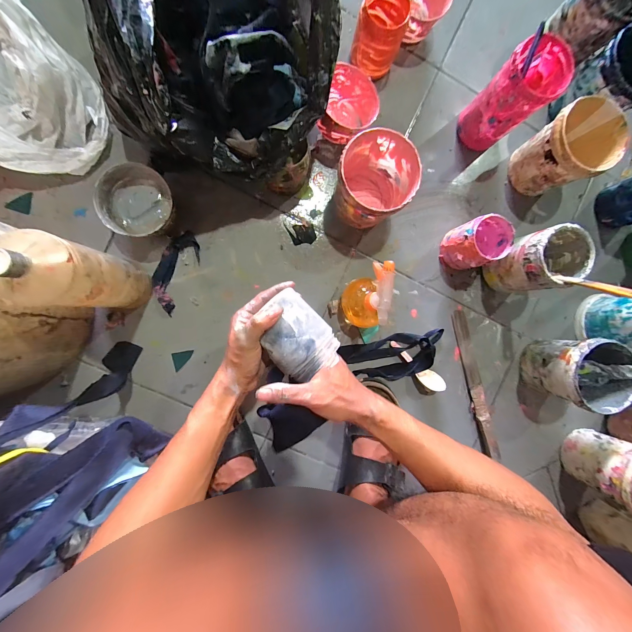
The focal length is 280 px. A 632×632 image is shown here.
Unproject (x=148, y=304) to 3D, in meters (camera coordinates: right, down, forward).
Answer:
(-0.301, -0.021, 0.506)

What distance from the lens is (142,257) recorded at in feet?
1.702

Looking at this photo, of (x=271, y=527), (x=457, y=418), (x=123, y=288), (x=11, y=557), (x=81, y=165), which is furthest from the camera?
(x=457, y=418)

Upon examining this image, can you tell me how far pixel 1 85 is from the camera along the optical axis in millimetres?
473

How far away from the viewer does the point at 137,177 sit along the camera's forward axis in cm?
47.5

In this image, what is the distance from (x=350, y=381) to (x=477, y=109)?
547 mm

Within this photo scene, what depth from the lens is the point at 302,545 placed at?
0.349 metres

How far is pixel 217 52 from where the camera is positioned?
0.344 metres

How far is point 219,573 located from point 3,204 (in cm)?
65.4

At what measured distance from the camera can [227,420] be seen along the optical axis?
13.20 inches

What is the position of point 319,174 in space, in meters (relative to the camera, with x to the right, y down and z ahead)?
(0.007, -0.272, 0.542)

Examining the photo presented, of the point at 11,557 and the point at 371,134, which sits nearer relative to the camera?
the point at 11,557

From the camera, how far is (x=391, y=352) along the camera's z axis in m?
0.559

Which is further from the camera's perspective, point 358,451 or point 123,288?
point 358,451

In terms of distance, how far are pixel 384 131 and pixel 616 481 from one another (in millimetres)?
714

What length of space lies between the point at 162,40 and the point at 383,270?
18.14 inches

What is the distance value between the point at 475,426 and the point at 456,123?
1.978 ft

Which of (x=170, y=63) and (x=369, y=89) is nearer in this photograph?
(x=170, y=63)

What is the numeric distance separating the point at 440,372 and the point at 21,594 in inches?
24.16

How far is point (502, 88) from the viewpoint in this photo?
466mm

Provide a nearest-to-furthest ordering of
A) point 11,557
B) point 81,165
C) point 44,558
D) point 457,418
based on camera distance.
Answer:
point 11,557, point 44,558, point 81,165, point 457,418

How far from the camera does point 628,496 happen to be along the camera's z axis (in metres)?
0.477

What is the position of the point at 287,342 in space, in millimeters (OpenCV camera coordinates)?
(-33, 31, 328)
